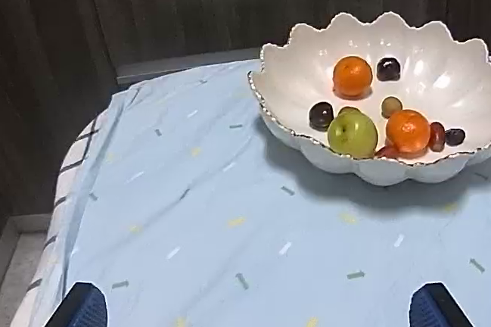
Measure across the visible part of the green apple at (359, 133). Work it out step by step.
True span ≈ 4.7 cm
Edges: (329, 126), (377, 138)
Apparent span = √((377 - 329)² + (138 - 126)²) = 49 px
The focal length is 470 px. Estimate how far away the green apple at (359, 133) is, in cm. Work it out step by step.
Distance = focal length · true span / apparent span = 470 · 4.7 / 49 = 45.1 cm
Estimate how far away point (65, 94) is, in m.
0.804
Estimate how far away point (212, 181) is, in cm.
45.3
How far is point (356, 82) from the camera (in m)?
0.511
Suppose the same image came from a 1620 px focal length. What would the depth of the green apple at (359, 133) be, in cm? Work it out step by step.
Distance = focal length · true span / apparent span = 1620 · 4.7 / 49 = 155.4 cm
